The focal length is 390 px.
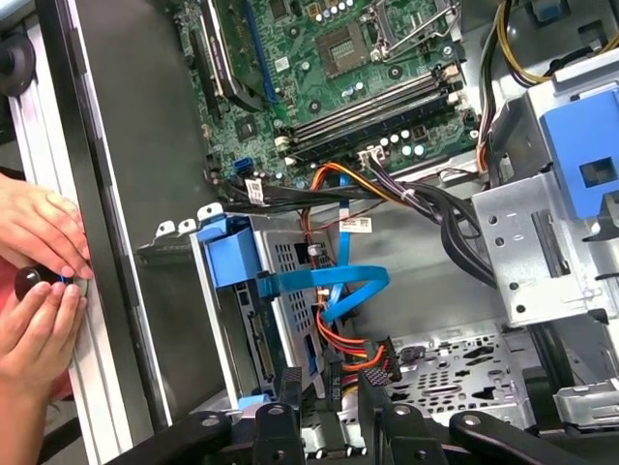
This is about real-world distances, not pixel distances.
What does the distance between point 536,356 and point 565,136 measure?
0.460ft

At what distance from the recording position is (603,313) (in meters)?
0.156

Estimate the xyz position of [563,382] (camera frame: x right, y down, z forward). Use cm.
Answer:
(11.4, 6.4, 16.9)

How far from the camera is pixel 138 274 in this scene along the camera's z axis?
0.768 ft

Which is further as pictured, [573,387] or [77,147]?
[77,147]

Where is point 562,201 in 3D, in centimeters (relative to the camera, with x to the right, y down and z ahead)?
(10.7, -1.6, 16.0)

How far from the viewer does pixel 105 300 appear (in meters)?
0.232

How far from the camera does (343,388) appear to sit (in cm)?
18.0

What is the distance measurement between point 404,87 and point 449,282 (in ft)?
0.553

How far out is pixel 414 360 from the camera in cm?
29.7

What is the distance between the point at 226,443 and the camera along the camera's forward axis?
0.105 metres

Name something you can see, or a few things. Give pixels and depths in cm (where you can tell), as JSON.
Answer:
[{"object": "blue data cable", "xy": [331, 276]}, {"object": "disk", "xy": [253, 325], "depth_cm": 22.0}]

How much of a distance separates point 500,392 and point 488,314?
0.418 ft

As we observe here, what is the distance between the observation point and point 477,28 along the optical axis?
310 mm

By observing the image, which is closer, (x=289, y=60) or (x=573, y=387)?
(x=573, y=387)

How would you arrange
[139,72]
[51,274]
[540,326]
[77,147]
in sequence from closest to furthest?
[540,326], [77,147], [139,72], [51,274]

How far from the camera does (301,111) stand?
35.6 centimetres

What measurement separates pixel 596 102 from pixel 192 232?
0.677 ft
